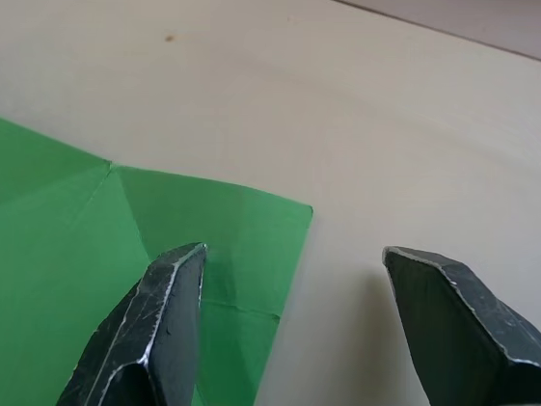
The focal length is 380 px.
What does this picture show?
A gripper's two dark, worn fingers are above a pale surface with a creased green sheet of paper on it.
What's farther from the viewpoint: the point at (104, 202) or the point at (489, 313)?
It's the point at (104, 202).
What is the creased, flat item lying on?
A pale tabletop
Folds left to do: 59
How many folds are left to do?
There are 59 folds left to do.
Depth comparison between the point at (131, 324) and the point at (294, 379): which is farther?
The point at (294, 379) sits farther back.
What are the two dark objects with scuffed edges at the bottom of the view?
Gripper fingers
